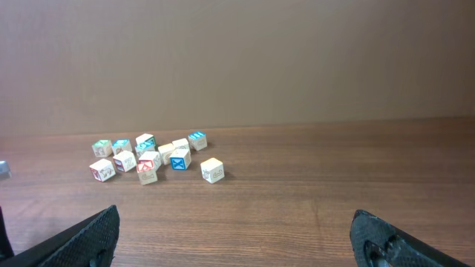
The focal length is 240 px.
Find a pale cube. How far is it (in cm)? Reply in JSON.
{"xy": [180, 156], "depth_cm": 45.7}
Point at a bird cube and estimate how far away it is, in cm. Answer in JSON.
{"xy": [124, 159], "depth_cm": 47.3}
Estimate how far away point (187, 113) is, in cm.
63.9
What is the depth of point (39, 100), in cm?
66.4
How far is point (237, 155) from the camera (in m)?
0.499
